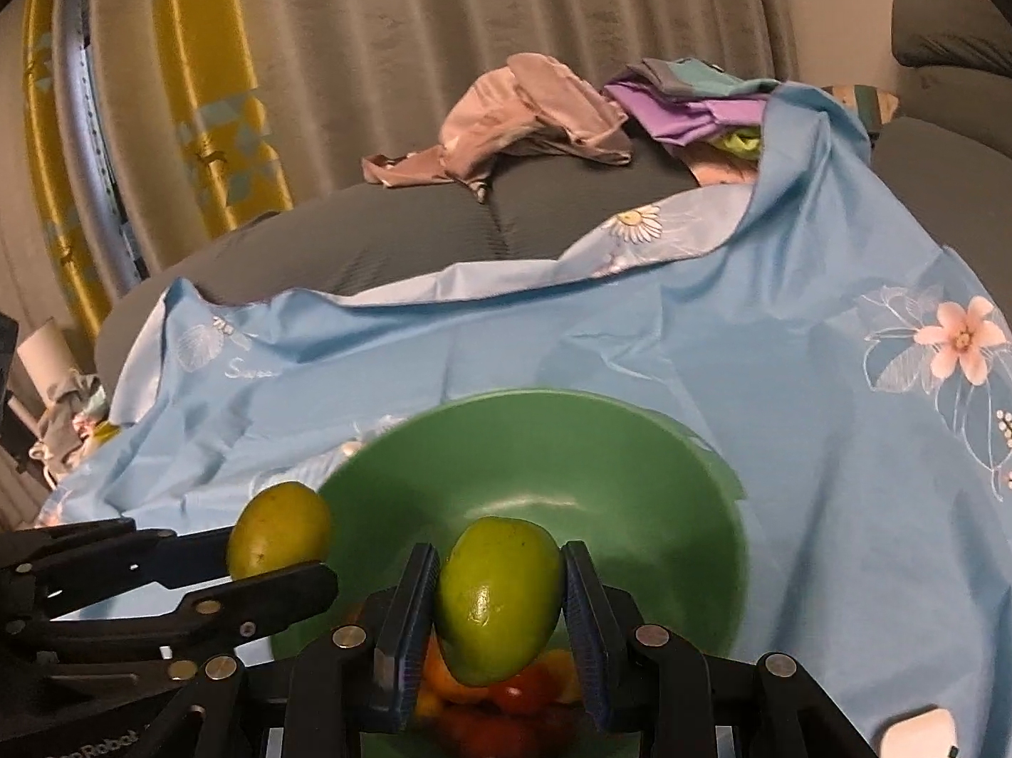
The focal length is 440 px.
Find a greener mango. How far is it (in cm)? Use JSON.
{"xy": [498, 602], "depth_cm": 9.7}
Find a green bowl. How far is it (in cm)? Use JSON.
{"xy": [573, 467], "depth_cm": 25.2}
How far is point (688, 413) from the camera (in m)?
0.330
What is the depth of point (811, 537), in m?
0.217
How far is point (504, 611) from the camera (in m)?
0.097
